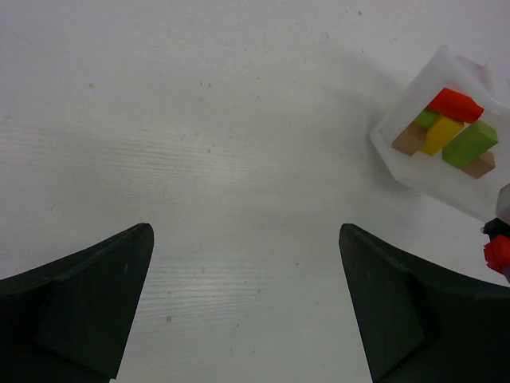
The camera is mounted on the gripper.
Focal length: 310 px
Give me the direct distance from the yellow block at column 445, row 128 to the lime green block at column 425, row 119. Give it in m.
0.022 metres
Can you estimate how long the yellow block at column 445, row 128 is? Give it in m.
0.045 metres
